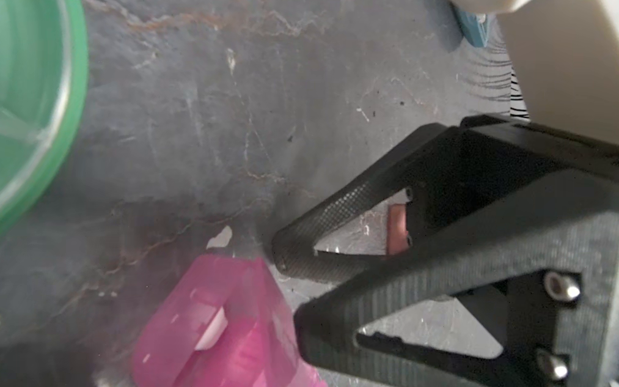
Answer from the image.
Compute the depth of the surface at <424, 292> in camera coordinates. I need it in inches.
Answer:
Around 4.3 in
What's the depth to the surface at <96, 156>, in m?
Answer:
Around 0.094 m
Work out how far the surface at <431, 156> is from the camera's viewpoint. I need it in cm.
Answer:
Around 15.1 cm
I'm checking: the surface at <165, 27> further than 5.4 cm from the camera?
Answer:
Yes
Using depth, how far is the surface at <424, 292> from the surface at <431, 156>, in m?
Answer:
Around 0.058 m
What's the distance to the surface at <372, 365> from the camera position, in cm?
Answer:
Around 11.5 cm
